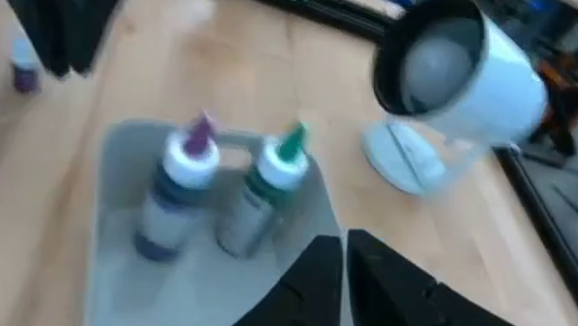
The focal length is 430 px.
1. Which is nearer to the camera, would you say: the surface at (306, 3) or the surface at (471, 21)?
The surface at (471, 21).
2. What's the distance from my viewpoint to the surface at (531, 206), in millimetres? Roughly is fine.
Approximately 515 millimeters.
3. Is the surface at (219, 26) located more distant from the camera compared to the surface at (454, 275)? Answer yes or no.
Yes.
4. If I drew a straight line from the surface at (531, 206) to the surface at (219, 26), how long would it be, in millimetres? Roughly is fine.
Approximately 440 millimeters.
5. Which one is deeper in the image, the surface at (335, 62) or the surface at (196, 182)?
The surface at (335, 62).
